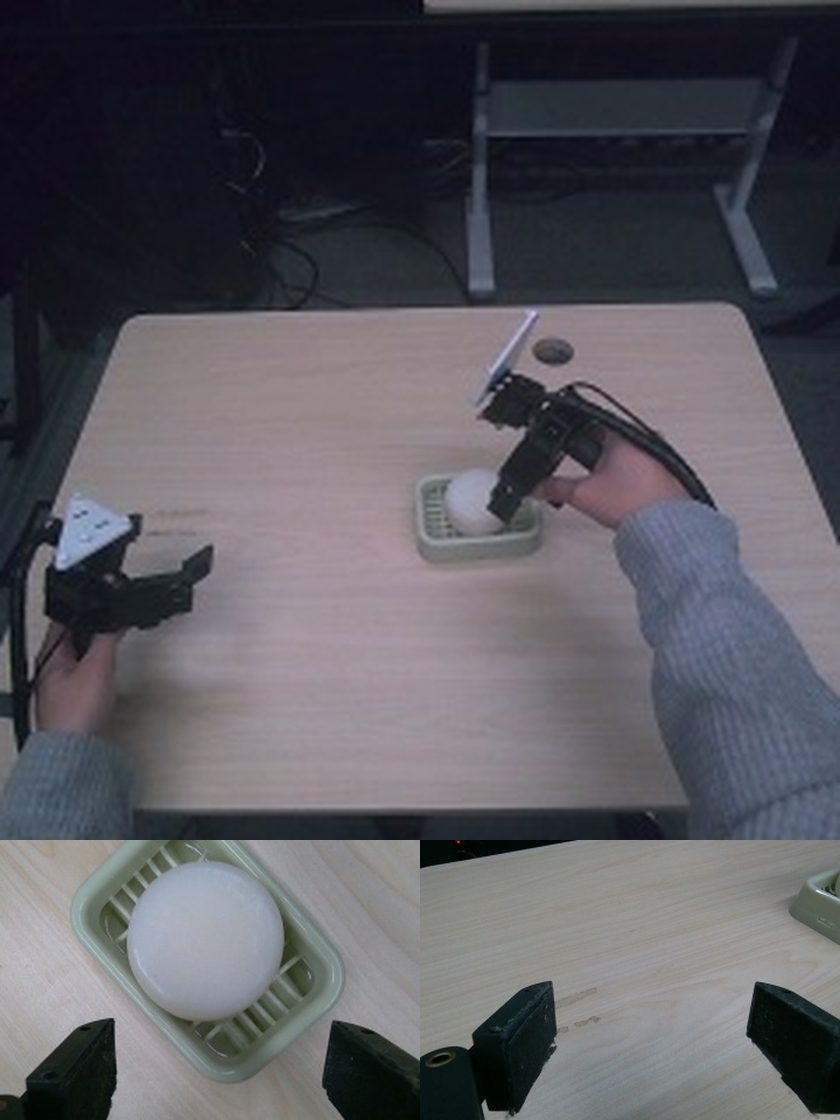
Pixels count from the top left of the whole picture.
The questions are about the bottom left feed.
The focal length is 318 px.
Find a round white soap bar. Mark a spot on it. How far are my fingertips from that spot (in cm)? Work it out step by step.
Where the fingertips would meet: pixel (213, 1033), depth ≈ 11.2 cm
Round white soap bar: pixel (206, 939), depth ≈ 12.6 cm
Forward = object depth − fingertip depth = 12.6 − 11.2 = 1.4 cm
Right of the fingertips ≈ -0.2 cm
Down from the fingertips ≈ -3.6 cm
Distance = √(forward² + right² + down²) = √(1.4² + (-0.2)² + (-3.6)²) = 3.9 cm
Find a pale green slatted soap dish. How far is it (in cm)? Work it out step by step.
Location: (309, 1002)
Edges: (140, 1006), (274, 880)
Span in the image = √((274 − 140)² + (1006 − 880)²) = 184 px
True span ≈ 8.4 cm
Distance = focal length × true span ÷ span in the image = 318 × 8.4 ÷ 184 = 14.5 cm
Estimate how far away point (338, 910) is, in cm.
17.0
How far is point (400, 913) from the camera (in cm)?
16.7
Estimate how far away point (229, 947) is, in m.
0.126
